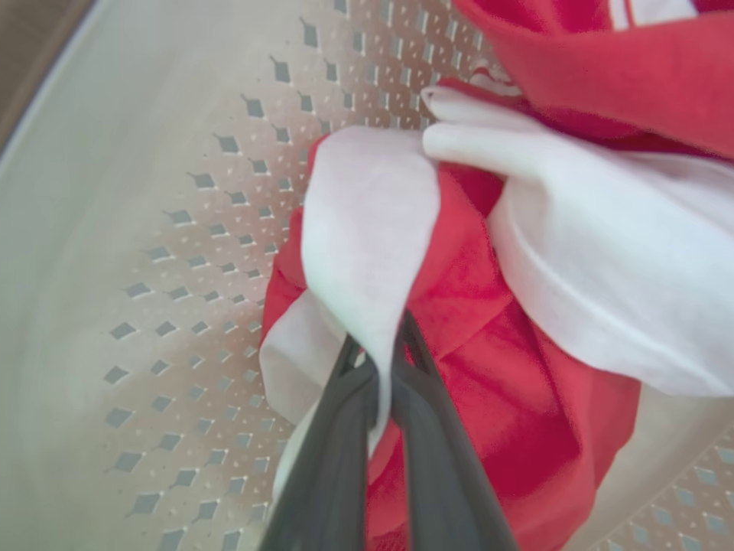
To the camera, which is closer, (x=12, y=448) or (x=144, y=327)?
(x=12, y=448)

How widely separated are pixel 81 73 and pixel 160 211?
0.05 m

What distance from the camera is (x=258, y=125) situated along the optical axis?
0.13 m

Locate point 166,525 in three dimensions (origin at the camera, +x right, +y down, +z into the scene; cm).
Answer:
(-6.8, 8.5, 12.3)

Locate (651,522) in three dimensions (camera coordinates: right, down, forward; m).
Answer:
(0.117, 0.102, 0.136)

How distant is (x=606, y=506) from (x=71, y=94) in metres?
0.24

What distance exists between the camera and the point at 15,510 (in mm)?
95

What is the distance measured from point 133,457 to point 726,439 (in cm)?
22.7

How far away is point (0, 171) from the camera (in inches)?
3.29

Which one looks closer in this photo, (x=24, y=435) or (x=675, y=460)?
(x=24, y=435)

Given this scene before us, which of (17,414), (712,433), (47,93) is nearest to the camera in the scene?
(47,93)

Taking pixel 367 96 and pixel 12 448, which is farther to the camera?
pixel 367 96

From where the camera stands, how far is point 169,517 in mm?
126

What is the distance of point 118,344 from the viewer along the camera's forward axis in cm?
13.5

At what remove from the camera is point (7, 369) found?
10.2 centimetres

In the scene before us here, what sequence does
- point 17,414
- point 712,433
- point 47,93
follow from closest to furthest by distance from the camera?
point 47,93
point 17,414
point 712,433

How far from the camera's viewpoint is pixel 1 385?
3.99 inches

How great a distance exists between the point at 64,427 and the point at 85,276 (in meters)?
0.05

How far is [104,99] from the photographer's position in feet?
0.30

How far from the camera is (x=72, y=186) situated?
0.10 meters

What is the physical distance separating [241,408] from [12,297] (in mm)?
102

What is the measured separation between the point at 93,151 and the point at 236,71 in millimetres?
46

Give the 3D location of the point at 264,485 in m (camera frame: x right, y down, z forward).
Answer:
(-0.045, 0.092, 0.160)
